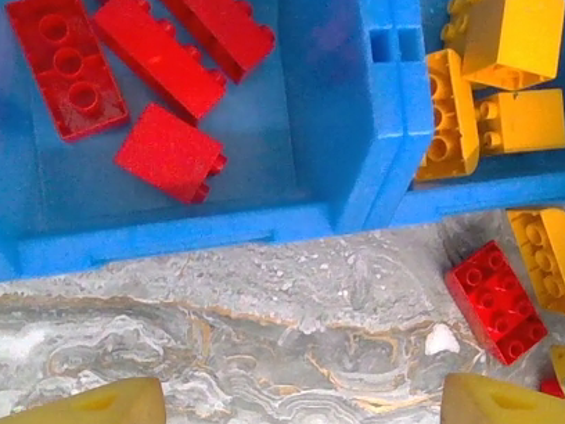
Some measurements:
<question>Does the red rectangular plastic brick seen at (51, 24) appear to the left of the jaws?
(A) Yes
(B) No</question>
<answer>A</answer>
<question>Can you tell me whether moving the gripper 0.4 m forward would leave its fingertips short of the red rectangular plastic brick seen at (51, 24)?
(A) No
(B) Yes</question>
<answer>A</answer>
